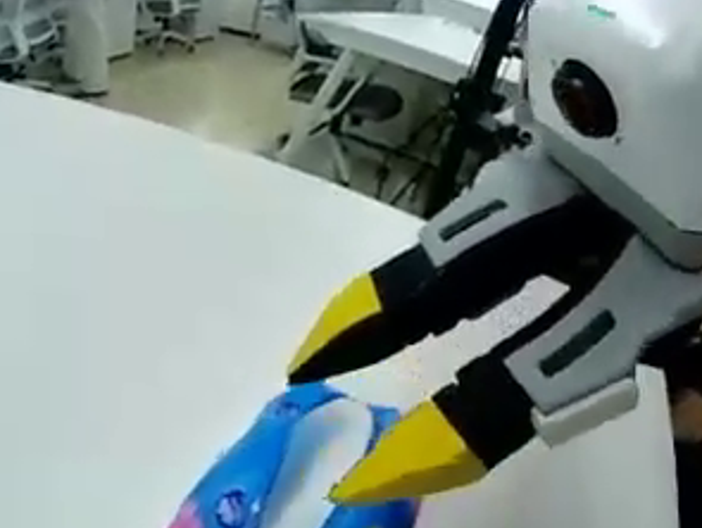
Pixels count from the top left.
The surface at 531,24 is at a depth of 12.6 centimetres.
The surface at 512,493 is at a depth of 28.8 centimetres.
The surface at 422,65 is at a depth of 173.0 centimetres.
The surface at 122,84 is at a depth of 302.0 centimetres.
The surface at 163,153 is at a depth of 55.6 centimetres.
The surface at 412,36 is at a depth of 194.2 centimetres.
